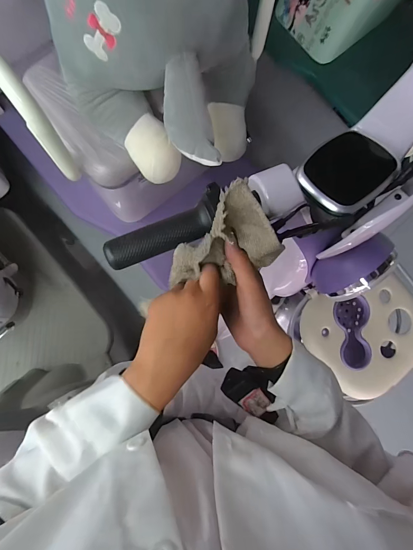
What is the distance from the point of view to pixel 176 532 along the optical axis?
0.155m

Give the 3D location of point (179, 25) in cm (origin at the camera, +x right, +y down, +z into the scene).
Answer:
(-4.0, -37.1, 45.4)

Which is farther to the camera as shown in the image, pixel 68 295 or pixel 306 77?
pixel 306 77

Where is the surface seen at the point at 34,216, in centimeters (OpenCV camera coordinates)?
(-77.5, -26.5, 137.7)

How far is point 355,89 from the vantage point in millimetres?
1225

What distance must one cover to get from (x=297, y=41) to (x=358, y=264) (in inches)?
45.70

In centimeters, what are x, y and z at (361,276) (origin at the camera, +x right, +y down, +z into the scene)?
(26.7, 0.3, 52.8)

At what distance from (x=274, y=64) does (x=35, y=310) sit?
1.379 meters

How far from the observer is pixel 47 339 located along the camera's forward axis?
41.75 inches

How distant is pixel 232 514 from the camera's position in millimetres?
173

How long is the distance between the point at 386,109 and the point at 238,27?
0.342m

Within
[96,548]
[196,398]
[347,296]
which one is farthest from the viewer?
[347,296]

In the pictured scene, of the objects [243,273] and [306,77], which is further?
[306,77]

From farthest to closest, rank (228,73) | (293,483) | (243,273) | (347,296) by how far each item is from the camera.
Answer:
(228,73)
(347,296)
(243,273)
(293,483)

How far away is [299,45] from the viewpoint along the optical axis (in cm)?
124.2

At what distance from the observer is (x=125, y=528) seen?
15.6 centimetres

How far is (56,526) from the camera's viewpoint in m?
0.168

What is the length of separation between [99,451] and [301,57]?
153.4 cm

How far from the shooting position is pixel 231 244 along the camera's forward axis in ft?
1.010

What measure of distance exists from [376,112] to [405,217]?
149.0 centimetres

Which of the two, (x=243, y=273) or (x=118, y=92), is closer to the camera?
(x=243, y=273)

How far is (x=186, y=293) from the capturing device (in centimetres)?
29.0

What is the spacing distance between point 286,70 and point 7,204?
1.316 metres
